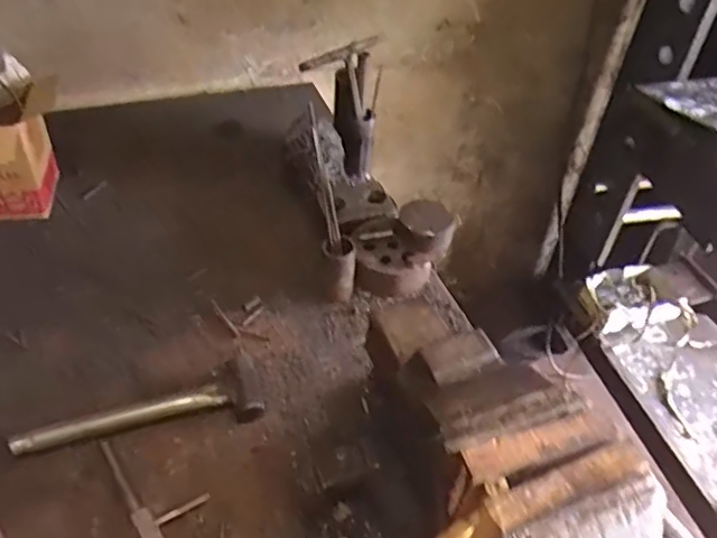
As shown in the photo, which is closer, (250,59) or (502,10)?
(250,59)

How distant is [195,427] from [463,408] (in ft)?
1.052

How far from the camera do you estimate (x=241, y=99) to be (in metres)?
1.077

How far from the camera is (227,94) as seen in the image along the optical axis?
3.485ft

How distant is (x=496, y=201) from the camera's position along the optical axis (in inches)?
61.62

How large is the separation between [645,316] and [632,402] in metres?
0.198

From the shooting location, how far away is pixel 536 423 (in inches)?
17.73

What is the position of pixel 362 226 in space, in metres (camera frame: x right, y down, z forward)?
(0.005, -0.055, 0.831)

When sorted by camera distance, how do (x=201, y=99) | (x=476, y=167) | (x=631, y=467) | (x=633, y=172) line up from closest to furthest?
(x=631, y=467)
(x=201, y=99)
(x=633, y=172)
(x=476, y=167)

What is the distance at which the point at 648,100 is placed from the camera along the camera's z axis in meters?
1.069

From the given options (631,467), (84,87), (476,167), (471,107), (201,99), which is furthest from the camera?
(476,167)

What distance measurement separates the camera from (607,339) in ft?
4.433

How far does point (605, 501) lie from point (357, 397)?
33.0cm

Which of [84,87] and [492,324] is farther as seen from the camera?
[492,324]

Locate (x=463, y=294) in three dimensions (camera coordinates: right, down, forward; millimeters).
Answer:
(289, 69, 1741)

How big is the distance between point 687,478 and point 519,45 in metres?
0.899

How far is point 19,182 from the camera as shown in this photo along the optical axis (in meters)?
0.774

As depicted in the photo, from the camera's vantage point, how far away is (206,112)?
3.521 feet

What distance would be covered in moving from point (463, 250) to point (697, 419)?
0.668 meters

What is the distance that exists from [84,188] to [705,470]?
45.42 inches

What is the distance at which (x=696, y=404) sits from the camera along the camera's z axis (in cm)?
126.7

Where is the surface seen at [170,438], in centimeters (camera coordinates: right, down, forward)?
(-18.7, 17.0, 64.4)

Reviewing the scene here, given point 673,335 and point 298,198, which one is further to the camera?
point 673,335
